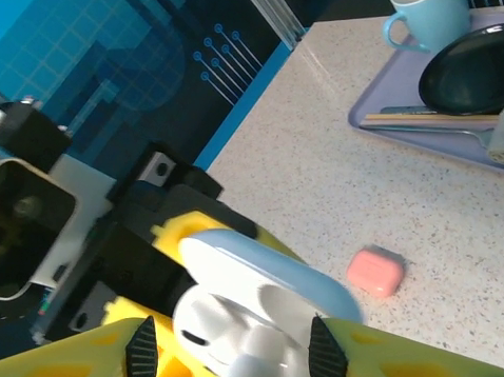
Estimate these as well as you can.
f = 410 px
The pink case at pixel (x=373, y=272) measures 5.5cm across.
By my estimate, the pink case at pixel (x=373, y=272) is 45.0cm from the camera.
Taking depth into account, the pink case at pixel (x=373, y=272) and the black plate at pixel (x=481, y=72) are 28.8cm apart.
Of the two, the black plate at pixel (x=481, y=72) and the lavender rectangular tray at pixel (x=394, y=85), the one nearest the camera is the black plate.
